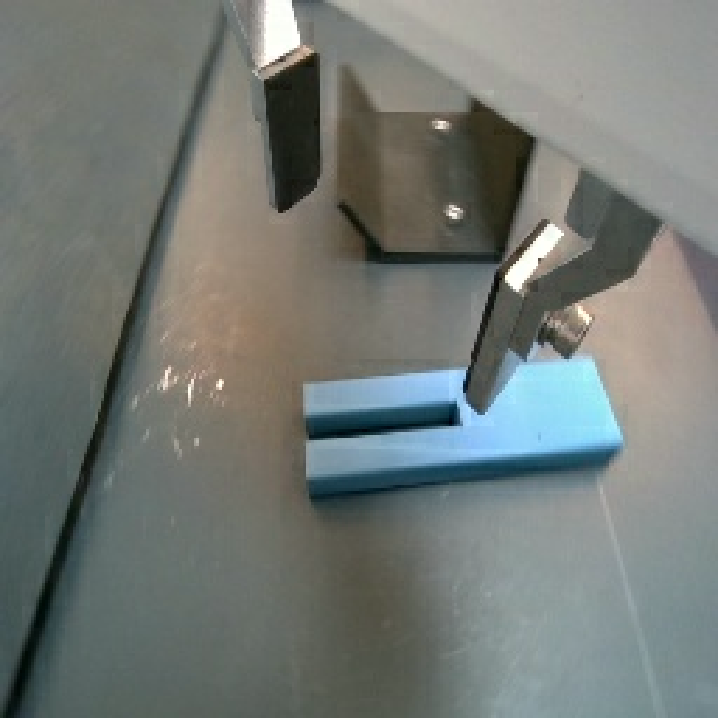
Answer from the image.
closer: the point at x=366, y=242 or the point at x=110, y=489: point at x=110, y=489
sensor-to-point at x=37, y=79 distance (cm): 25.4
closest to lens, the point at x=220, y=105 or the point at x=660, y=635: point at x=660, y=635
the point at x=363, y=638 depth value (cm): 18.2
